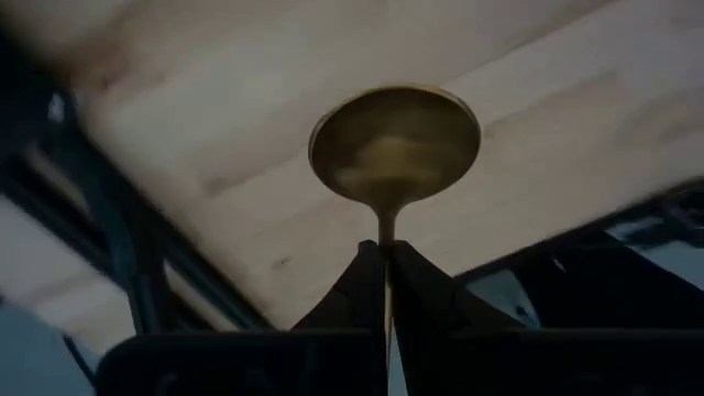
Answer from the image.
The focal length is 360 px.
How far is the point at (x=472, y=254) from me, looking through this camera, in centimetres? Its depth is about 36.7 centimetres.
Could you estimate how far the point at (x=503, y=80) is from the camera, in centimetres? 26.6 centimetres, roughly.
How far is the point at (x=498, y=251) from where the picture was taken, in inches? The point at (x=498, y=251) sits about 14.4 inches away.
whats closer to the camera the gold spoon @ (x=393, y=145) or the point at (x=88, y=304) I'd say the gold spoon @ (x=393, y=145).
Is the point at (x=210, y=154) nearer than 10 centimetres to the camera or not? No
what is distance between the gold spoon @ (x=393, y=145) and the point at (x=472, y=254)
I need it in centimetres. They're about 28.9 centimetres apart.
